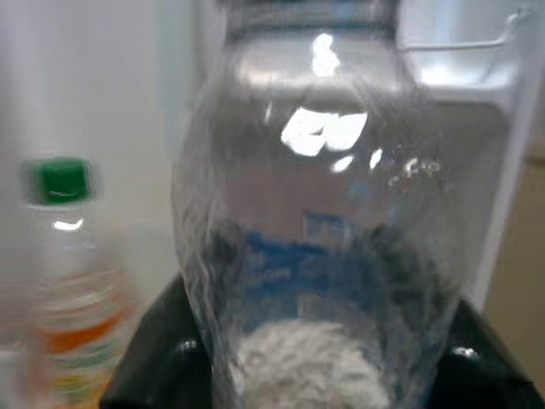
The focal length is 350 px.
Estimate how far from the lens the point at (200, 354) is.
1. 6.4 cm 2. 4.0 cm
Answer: 1. 6.4 cm
